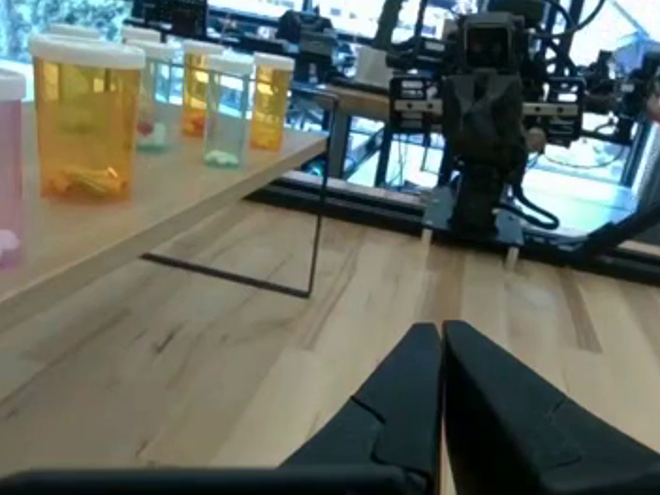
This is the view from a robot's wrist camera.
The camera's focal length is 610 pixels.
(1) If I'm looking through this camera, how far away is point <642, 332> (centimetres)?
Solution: 58.7 centimetres
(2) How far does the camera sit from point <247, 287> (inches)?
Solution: 21.9 inches
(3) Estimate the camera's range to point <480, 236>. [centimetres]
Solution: 72.7 centimetres
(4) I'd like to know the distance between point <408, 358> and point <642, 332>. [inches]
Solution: 23.2 inches
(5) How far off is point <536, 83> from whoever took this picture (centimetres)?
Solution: 62.4 centimetres
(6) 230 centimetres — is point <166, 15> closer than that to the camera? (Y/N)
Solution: N
